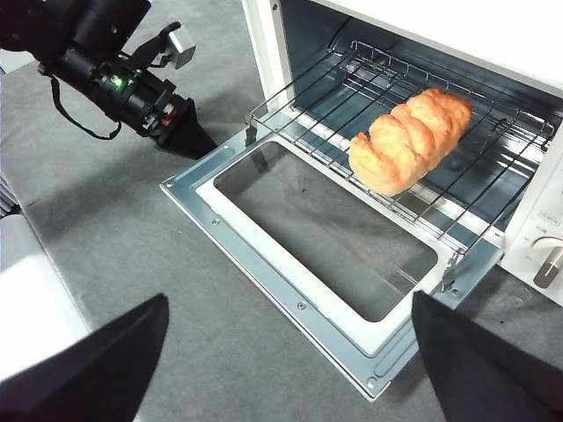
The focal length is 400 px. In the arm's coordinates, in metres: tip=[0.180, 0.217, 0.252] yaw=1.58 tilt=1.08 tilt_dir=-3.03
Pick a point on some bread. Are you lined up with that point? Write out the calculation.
Bread: at (410, 141)
Going straight down, the gripper lands: below the image
Gap right in the image ≈ 0.076 m
Gap up in the image ≈ 0.179 m
Image right, in the arm's axes = (cos(yaw), sin(yaw)) = (cos(1.58), sin(1.58)) = (-0.009, 1.000)
Image up, in the arm's axes = (-sin(yaw), cos(yaw)) = (-1.000, -0.009)
Move = gap right × image right + gap up × image up = 0.076 × (-0.009, 1.000) + 0.179 × (-1.000, -0.009) = (-0.180, 0.074) m
Goal = tip + move = (0.180, 0.217) + (-0.180, 0.074) = (0.000, 0.291) m
Distance to move = √((-0.180)² + 0.074²) = 0.195 m
Lined up (within 0.02 m)? 0.195 ≥ 0.02, so no
